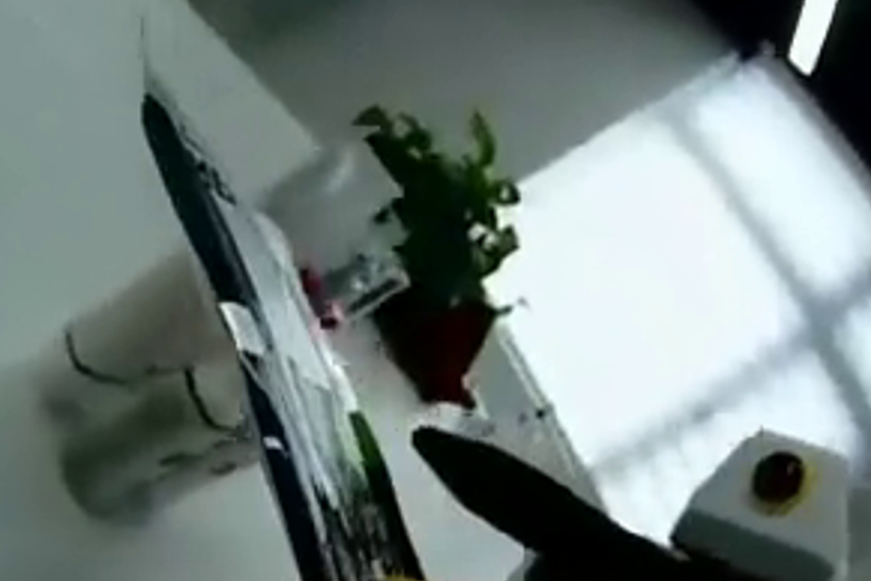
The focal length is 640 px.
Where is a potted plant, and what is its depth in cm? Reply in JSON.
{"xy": [456, 196], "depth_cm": 101.1}
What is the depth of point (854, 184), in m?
2.10
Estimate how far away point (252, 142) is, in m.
0.99
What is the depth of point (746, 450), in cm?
22.6
